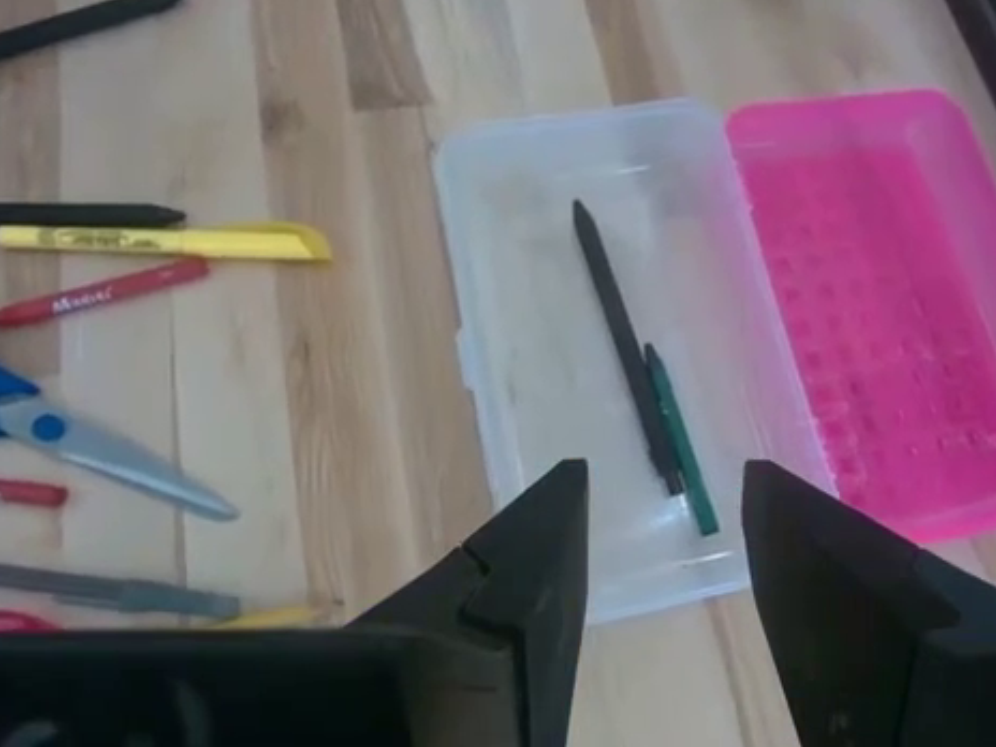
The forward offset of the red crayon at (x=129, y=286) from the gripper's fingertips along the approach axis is 7.7 inches.
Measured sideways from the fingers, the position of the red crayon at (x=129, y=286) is 8.4 inches left.
